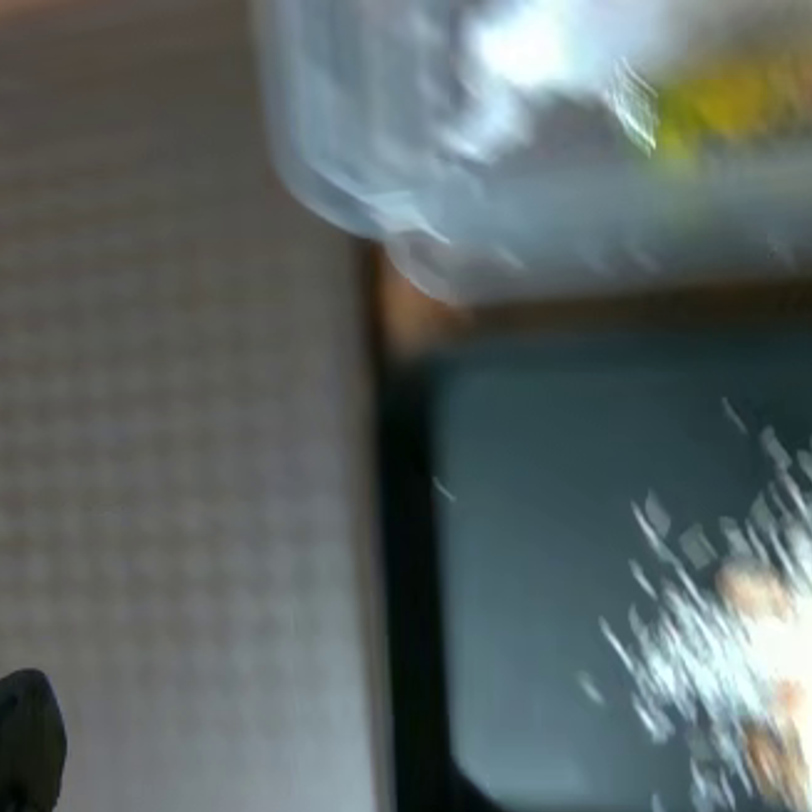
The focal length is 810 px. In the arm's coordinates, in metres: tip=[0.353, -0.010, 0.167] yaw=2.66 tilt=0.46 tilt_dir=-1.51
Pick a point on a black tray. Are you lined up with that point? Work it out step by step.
Black tray: pixel (545, 425)
Where the gripper would land: (575, 529)
Error right in the image: about -0.010 m
Error up in the image: about 0.034 m
Image right, in the arm's axes = (cos(yaw), sin(yaw)) = (cos(2.66), sin(2.66)) = (-0.886, 0.463)
Image up, in the arm's axes = (-sin(yaw), cos(yaw)) = (-0.463, -0.886)
Move = error right * image right + error up * image up = -0.010 * (-0.886, 0.463) + 0.034 * (-0.463, -0.886) = (-0.007, -0.035) m
New position = tip + move = (0.353, -0.010) + (-0.007, -0.035) = (0.346, -0.045) m
Length of the move = sqrt((-0.007)^2 + (-0.035)^2) = 0.036 m
Lined up (within 0.02 m)? 0.036 >= 0.02, so no
